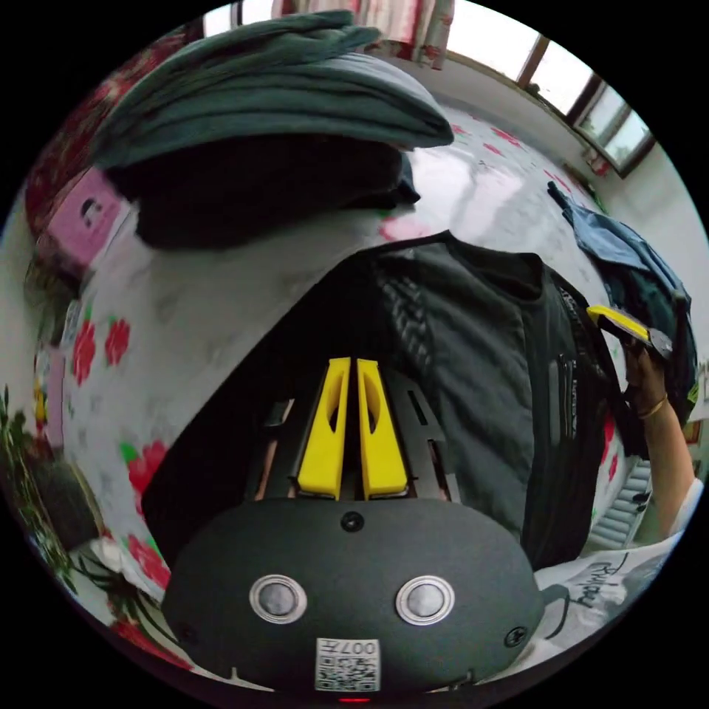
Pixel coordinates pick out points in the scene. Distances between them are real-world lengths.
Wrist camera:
How far do you reckon point (339, 274) is from point (279, 324)? Answer: 4.3 in
Of point (339, 274) and point (238, 422), which is a longer way from the camera? Answer: Point (339, 274)
What's the distance from my viewpoint to point (235, 390)? Answer: 9.5 in
Which is further into the scene, point (410, 197) or point (315, 301)? Answer: Point (410, 197)
Depth of point (306, 309) from the viewer? Answer: 10.6 in
